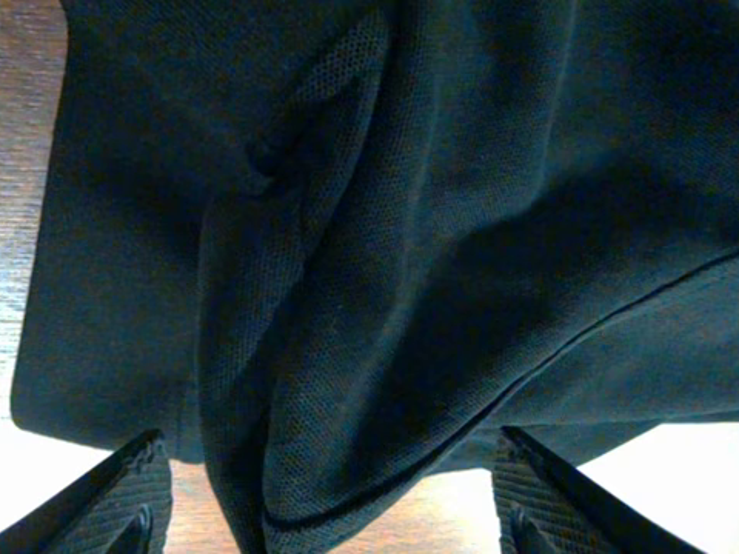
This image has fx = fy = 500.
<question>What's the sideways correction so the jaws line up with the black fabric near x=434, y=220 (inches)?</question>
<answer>1.1 inches to the right</answer>
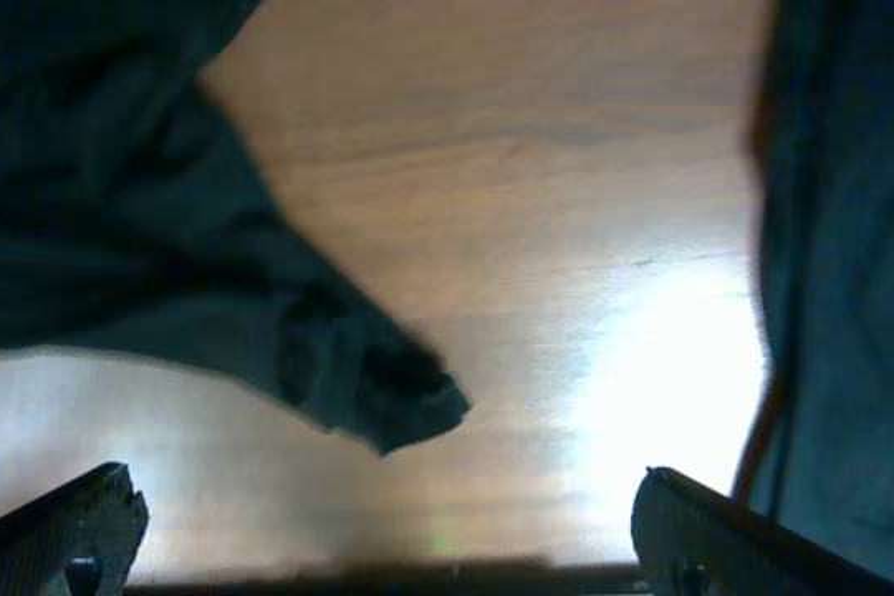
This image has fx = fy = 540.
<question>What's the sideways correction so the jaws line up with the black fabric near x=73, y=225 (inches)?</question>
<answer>8.2 inches to the left</answer>
